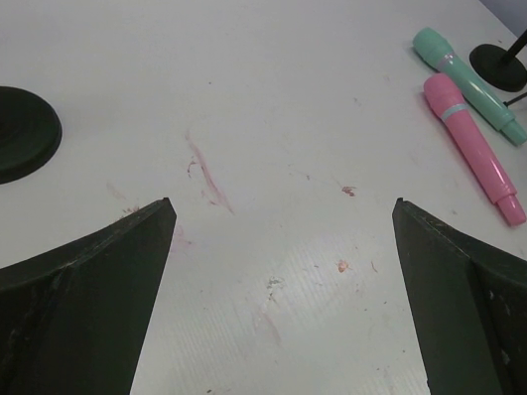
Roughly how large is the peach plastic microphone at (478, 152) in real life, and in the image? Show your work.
True span ≈ 23.1 cm
Edge pixels: (431, 78), (523, 221)
Span in pixels = √((523 - 431)² + (221 - 78)²) = 170 px
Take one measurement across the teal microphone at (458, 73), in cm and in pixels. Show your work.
True span ≈ 23.5 cm
Edge pixels: (418, 33), (525, 140)
Span in pixels = √((525 - 418)² + (140 - 33)²) = 151 px
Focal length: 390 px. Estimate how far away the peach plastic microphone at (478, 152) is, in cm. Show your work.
Distance from the camera = focal length · true span / span in pixels = 390 · 23.1 / 170 = 53.0 cm
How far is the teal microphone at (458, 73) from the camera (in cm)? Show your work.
Distance from the camera = focal length · true span / span in pixels = 390 · 23.5 / 151 = 60.7 cm
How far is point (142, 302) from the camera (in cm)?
12.2
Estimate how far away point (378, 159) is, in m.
0.492
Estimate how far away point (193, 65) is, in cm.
49.7
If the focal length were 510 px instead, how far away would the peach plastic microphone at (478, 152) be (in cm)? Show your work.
Distance from the camera = focal length · true span / span in pixels = 510 · 23.1 / 170 = 69.3 cm
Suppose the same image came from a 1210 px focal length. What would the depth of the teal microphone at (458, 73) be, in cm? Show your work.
Distance from the camera = focal length · true span / span in pixels = 1210 · 23.5 / 151 = 188.3 cm
